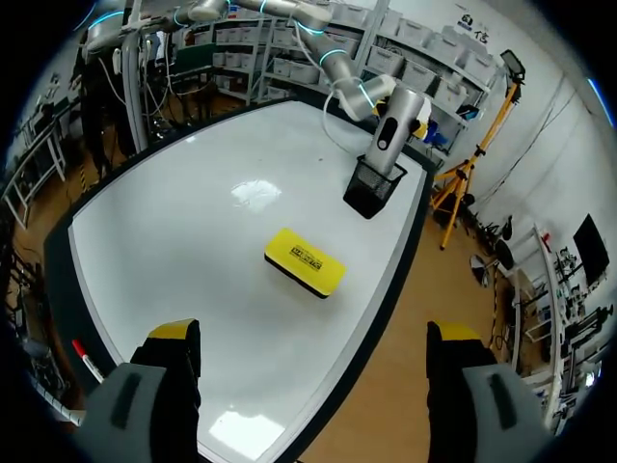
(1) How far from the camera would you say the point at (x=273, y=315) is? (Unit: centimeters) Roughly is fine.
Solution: 24
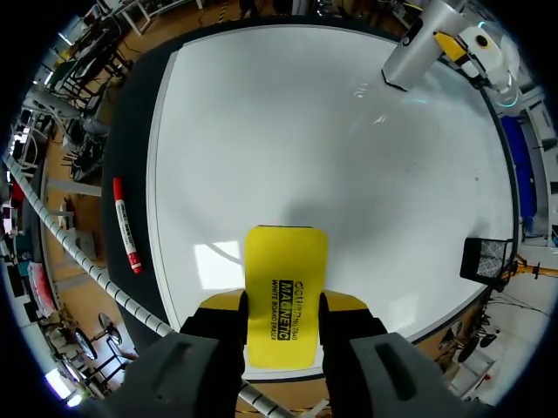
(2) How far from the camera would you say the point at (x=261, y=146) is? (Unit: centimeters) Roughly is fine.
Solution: 20
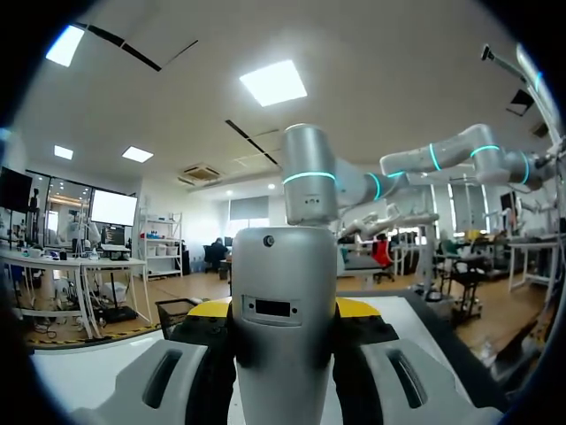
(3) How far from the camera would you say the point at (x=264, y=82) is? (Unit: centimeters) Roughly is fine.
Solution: 158
